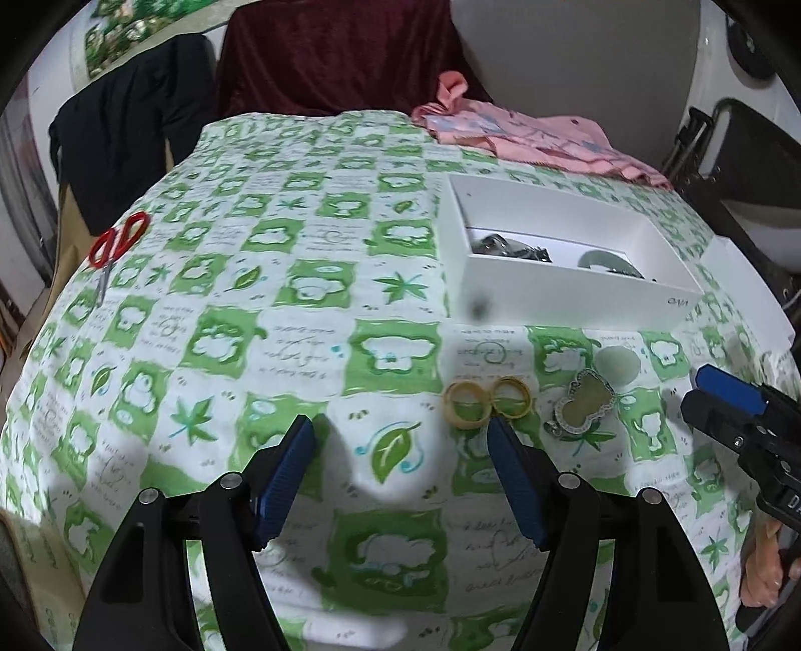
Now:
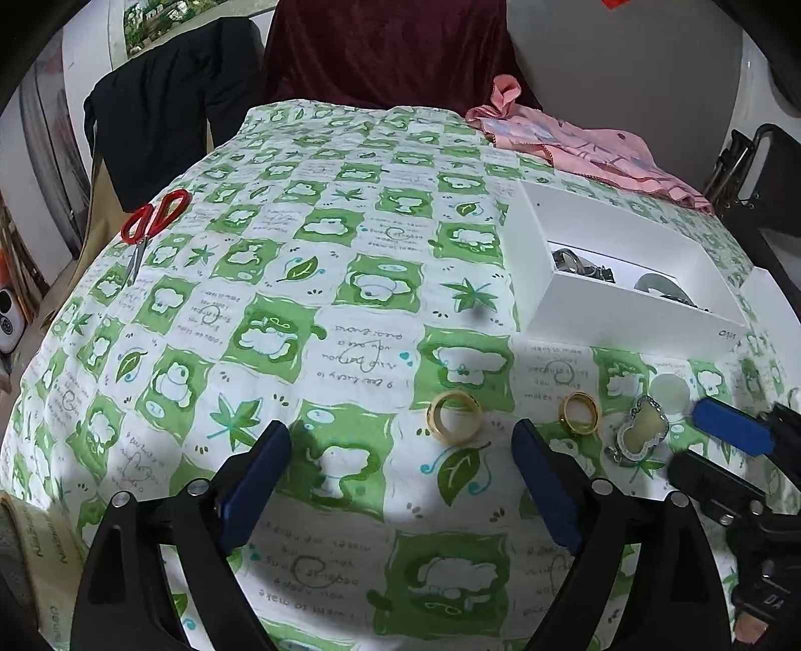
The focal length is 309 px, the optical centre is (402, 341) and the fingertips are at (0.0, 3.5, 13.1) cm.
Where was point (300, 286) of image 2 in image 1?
[245, 294]
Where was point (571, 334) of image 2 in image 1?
[503, 315]
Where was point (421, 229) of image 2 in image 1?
[357, 230]
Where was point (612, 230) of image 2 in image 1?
[548, 212]
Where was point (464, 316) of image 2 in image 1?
[394, 307]
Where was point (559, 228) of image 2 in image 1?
[492, 215]
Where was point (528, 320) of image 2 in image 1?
[456, 306]
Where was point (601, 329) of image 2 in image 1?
[535, 308]
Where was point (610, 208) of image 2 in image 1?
[550, 191]
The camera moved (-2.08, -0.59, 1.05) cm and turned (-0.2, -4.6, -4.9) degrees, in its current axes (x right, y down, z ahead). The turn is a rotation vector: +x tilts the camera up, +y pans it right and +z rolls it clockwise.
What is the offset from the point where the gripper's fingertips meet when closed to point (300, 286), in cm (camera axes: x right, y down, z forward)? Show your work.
Match in image 1: (245, 294)
Lens distortion: too large to triangulate
Depth by eye ≈ 16.2 cm
Right of the camera ≈ -5.6 cm
Down from the camera ≈ -3.0 cm
From the fingertips = (right, down, depth) − fingertips = (-5.6, -3.0, 16.2) − (0.0, 3.5, 13.1) = (-5.6, -6.5, 3.1) cm
Would the fingertips close on that exact spot? no
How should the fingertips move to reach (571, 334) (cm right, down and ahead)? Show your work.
Match in image 1: (503, 315)
Lens distortion: too large to triangulate
Depth by eye ≈ 14.2 cm
Right of the camera ≈ 8.7 cm
Down from the camera ≈ -0.4 cm
From the fingertips = (right, down, depth) − fingertips = (8.7, -0.4, 14.2) − (0.0, 3.5, 13.1) = (8.7, -3.9, 1.1) cm
Would the fingertips close on that exact spot? no
